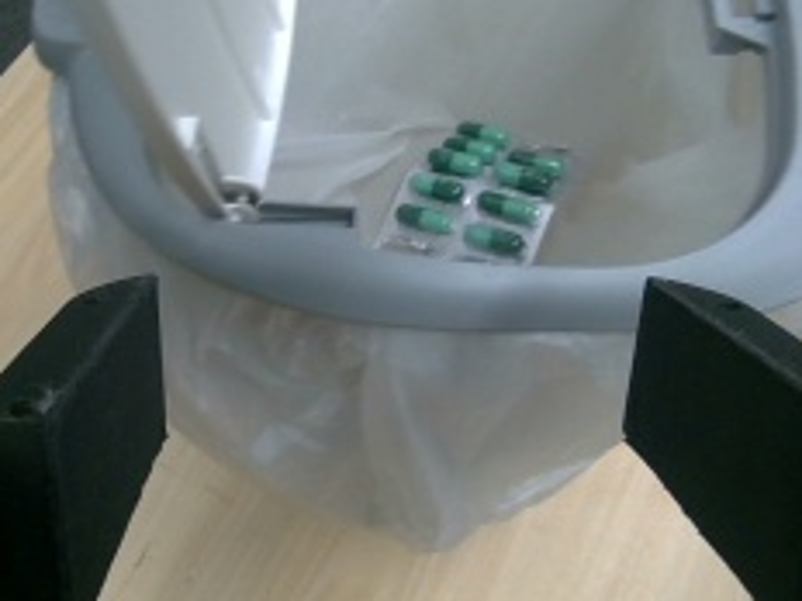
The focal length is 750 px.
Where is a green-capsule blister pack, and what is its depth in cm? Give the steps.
Position in the image: (471, 212)
Edges: (405, 177), (546, 224)
Span in the image = √((546 - 405)² + (224 - 177)²) = 149 px
Real span ≈ 5.4 cm
Depth = focal length · real span / span in the image = 750 · 5.4 / 149 = 27.2 cm
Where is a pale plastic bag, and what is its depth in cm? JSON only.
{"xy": [502, 8], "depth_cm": 27.4}
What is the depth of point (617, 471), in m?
0.380
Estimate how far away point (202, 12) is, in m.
0.156
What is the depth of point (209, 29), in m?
0.162
